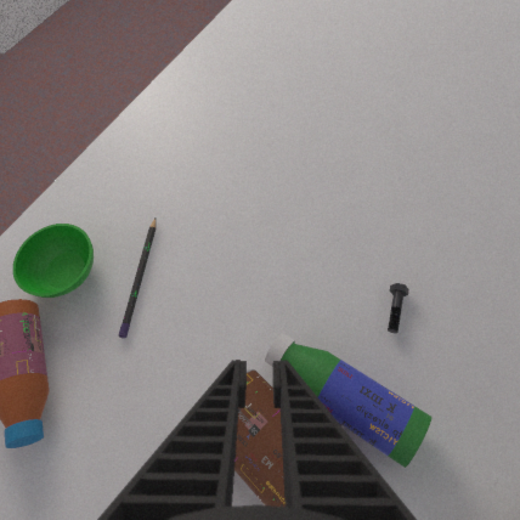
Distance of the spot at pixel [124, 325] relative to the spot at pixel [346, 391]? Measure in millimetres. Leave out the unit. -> 224
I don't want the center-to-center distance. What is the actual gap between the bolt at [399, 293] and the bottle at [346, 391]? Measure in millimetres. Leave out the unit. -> 53
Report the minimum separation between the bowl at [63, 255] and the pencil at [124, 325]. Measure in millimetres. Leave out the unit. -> 45
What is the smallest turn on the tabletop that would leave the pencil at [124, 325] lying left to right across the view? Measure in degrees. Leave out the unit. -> 82
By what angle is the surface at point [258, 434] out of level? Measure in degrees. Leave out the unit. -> 3
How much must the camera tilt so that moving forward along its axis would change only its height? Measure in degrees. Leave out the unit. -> 26
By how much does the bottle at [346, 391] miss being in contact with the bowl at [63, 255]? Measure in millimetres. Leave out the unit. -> 201
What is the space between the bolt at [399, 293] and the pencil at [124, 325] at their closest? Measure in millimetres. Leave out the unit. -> 250
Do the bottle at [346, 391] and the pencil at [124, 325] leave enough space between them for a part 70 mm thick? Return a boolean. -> True
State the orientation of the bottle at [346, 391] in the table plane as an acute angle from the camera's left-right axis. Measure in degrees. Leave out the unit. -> 35
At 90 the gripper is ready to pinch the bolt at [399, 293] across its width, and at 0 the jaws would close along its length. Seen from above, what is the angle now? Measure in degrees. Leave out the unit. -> 74
